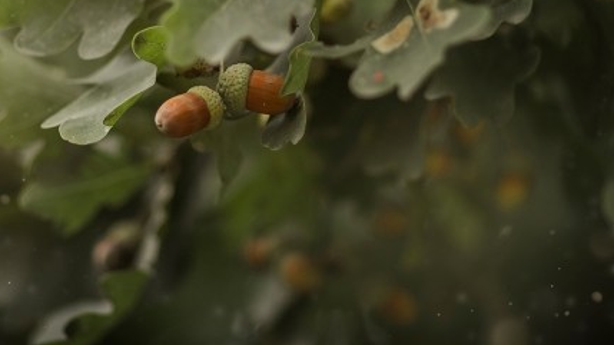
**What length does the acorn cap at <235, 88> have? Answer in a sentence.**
That's around 1.8 cm.

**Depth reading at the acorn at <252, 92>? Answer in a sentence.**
I'd estimate 53.0 cm.

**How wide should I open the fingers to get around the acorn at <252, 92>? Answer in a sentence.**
My estimate is 1.5 cm.

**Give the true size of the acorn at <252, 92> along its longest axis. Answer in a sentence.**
It measures roughly 2.6 cm.

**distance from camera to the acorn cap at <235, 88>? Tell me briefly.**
Roughly 53.1 cm.

